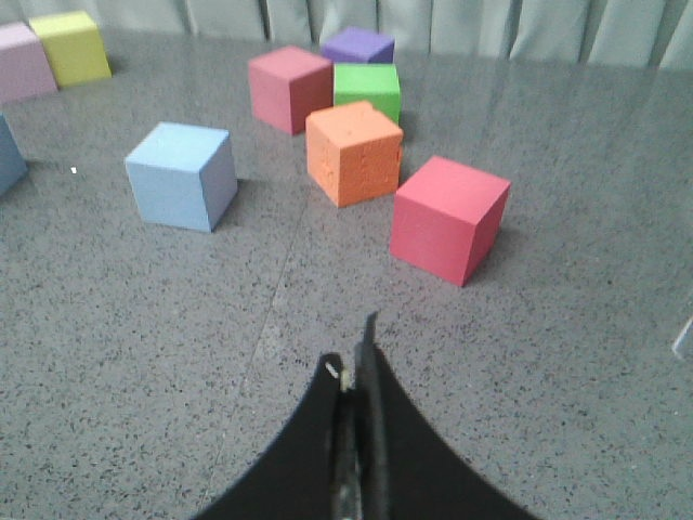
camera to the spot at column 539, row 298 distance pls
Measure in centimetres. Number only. 37.9
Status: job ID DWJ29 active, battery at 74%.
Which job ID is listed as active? The active job ID is DWJ29.
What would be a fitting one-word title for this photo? Blocks
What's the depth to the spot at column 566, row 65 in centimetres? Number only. 68.7
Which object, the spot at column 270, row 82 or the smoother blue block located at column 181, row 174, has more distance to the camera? spot at column 270, row 82
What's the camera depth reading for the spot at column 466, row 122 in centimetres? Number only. 56.9
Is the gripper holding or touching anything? Nothing, it looks empty
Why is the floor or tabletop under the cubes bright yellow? The surface isn't yellow; it is a speckled dark grey.
